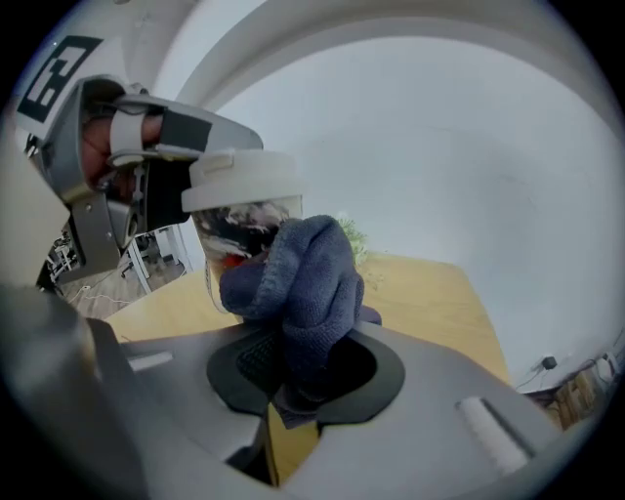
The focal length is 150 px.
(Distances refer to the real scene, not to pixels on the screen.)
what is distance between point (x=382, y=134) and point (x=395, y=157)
64 millimeters

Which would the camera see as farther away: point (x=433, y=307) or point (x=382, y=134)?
point (x=382, y=134)

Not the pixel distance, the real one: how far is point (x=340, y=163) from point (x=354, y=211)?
130 millimeters

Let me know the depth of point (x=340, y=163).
348 millimeters

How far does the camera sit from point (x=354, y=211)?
376 millimeters

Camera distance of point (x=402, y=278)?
267 millimeters

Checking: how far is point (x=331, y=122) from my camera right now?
316 millimeters

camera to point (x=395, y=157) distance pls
279 millimeters

